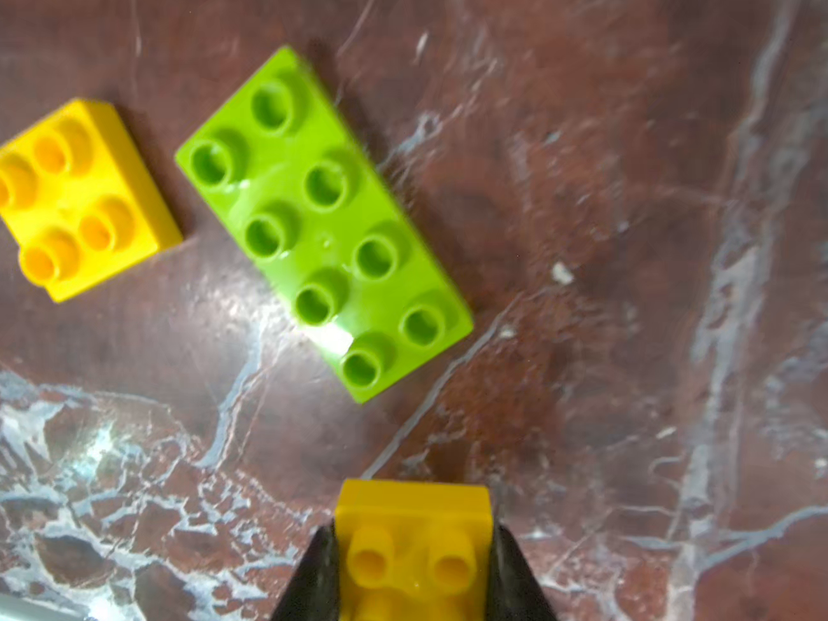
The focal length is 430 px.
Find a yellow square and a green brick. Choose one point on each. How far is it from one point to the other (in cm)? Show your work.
Yellow square: pixel (69, 186), depth ≈ 9.2 cm
Green brick: pixel (277, 165), depth ≈ 8.5 cm
Difference across the image ≈ 4.7 cm
Depth difference = 9.2 − 8.5 = 0.7 cm
Straight-line distance = √(difference across the image² + depth difference²) = √(4.7² + 0.7²) = 4.8 cm
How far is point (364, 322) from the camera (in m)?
0.092
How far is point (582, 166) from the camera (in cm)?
8.9
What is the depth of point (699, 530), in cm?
11.0
